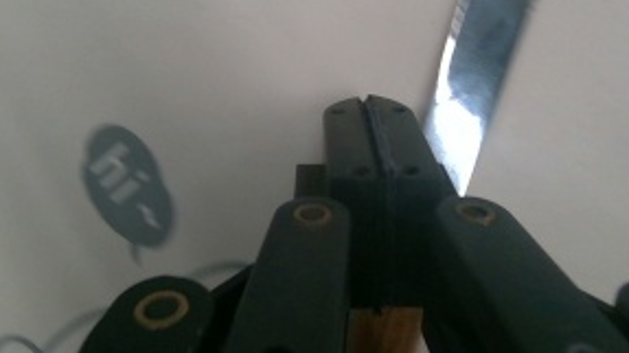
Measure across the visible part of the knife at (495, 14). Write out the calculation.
Actual size ≈ 1.6 cm
Edge pixels: (459, 1), (523, 24)
Apparent size = √((523 - 459)² + (24 - 1)²) = 68 px
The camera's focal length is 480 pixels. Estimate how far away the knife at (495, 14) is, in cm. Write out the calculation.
Depth = focal length · actual size / apparent size = 480 · 1.6 / 68 = 11.3 cm
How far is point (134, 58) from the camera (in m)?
0.12
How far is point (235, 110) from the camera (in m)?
0.12
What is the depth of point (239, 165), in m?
0.12
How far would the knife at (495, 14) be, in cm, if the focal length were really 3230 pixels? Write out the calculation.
Depth = focal length · actual size / apparent size = 3230 · 1.6 / 68 = 76.0 cm
